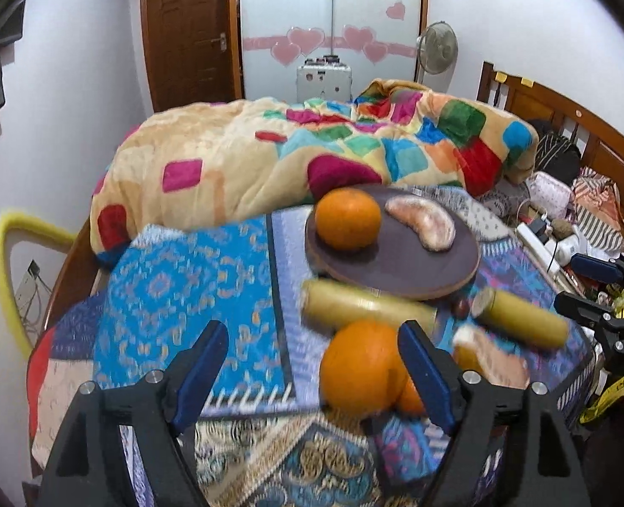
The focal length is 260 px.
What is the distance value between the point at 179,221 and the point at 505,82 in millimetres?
1757

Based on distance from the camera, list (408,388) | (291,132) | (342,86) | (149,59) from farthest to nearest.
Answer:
1. (149,59)
2. (342,86)
3. (291,132)
4. (408,388)

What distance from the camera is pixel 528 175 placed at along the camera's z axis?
590 mm

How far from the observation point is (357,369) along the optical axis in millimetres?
133

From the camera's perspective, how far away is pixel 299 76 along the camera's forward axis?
1.399 meters

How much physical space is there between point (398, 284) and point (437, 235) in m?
0.086

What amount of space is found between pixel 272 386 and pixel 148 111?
286.4cm

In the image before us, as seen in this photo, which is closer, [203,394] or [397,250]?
[203,394]

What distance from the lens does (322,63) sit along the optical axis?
4.617 ft

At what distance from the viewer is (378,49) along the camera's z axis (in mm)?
1554

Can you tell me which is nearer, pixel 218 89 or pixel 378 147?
pixel 378 147

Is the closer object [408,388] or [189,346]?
[408,388]

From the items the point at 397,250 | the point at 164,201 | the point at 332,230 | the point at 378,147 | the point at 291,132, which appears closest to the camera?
the point at 332,230

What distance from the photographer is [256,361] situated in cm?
18.7

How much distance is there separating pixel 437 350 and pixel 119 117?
243.5cm

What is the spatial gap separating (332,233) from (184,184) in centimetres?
37.5

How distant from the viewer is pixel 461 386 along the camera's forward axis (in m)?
0.064

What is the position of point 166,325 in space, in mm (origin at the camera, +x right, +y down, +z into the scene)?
(-136, 67, 210)

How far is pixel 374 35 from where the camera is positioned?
146.5 cm

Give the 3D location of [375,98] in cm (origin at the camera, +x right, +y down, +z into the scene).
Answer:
(28.2, -69.3, 99.7)

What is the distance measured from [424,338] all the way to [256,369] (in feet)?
0.447

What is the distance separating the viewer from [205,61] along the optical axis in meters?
1.787

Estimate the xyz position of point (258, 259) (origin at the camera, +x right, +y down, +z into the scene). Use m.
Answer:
(-0.056, 0.006, 0.272)
